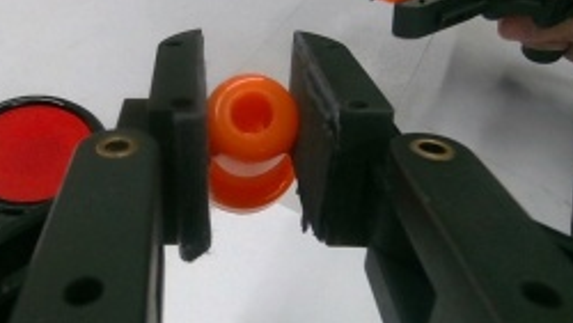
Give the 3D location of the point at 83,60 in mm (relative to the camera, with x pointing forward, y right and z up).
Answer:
(269, -116, 58)

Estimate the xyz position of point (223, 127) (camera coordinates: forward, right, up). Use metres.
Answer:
(0.099, -0.013, 0.007)

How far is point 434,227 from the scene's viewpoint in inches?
2.54

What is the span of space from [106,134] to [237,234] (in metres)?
0.16

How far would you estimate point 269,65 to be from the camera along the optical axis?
309 millimetres

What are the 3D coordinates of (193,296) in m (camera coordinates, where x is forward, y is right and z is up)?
(0.207, -0.039, -0.056)

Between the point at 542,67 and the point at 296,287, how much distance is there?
276 millimetres

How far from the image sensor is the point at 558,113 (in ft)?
1.18

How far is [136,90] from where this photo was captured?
0.27 meters

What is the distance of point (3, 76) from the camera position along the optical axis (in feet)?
0.81

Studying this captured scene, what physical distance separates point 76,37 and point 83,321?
269 millimetres

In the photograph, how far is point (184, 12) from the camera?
319mm

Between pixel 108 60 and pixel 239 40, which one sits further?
pixel 239 40

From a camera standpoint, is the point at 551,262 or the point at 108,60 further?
the point at 108,60

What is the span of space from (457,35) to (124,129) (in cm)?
35.6

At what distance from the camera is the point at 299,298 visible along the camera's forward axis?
0.22 metres

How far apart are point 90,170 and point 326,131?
4.0cm

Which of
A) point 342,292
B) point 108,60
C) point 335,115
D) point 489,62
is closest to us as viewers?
point 335,115

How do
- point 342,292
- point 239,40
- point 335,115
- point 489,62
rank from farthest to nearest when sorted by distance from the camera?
point 489,62 > point 239,40 > point 342,292 > point 335,115

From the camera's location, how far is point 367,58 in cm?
34.0

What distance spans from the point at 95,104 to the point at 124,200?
20.9 cm

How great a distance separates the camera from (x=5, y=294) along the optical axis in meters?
0.06

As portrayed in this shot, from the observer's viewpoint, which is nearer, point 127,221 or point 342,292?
point 127,221
